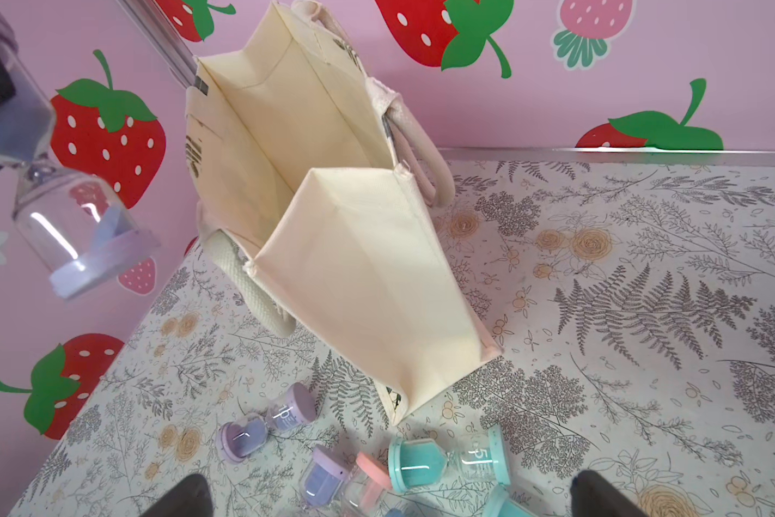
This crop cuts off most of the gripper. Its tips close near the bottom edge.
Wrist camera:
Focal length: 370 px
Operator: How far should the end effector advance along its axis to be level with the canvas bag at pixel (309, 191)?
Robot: Approx. 14.5 cm
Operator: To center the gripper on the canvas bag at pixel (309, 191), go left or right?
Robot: Left
